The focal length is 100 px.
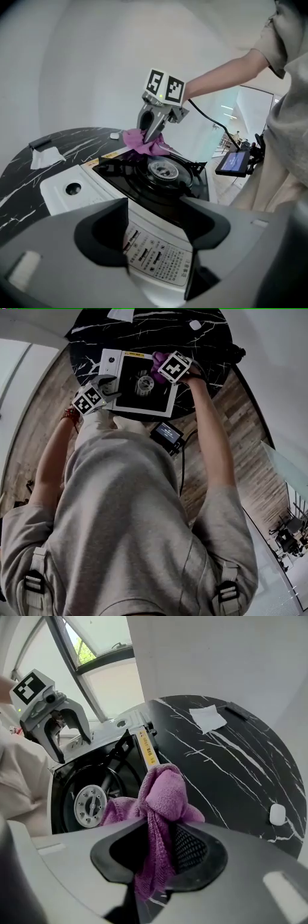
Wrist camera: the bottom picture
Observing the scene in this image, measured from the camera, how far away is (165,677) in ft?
1.553

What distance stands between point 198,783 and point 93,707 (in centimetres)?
159.7

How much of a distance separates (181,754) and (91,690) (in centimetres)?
148.8

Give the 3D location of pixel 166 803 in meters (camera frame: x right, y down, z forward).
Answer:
(0.012, 0.032, 0.093)

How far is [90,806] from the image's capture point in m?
0.147

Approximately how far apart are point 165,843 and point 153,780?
0.227ft

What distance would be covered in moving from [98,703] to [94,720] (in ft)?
1.271

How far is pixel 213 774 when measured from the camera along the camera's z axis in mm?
212

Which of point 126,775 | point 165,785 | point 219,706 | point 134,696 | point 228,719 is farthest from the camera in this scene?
point 134,696

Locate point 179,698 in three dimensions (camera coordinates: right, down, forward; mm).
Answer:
(104, -306, 362)

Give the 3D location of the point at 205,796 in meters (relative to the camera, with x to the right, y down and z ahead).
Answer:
(0.110, 0.056, 0.197)

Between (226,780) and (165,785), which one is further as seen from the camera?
(226,780)

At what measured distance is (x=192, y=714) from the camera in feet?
0.991

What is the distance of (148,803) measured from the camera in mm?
100

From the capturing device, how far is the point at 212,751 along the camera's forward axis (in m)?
0.237

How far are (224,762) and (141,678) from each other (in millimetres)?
697

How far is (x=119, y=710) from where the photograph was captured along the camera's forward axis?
1.213m

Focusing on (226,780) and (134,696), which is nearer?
(226,780)

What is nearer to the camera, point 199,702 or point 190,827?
point 190,827

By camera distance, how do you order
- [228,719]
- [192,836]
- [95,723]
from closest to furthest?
[192,836] → [228,719] → [95,723]

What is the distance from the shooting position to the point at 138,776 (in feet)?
0.489

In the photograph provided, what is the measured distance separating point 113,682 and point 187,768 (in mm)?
1238

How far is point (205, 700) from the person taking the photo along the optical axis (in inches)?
13.20
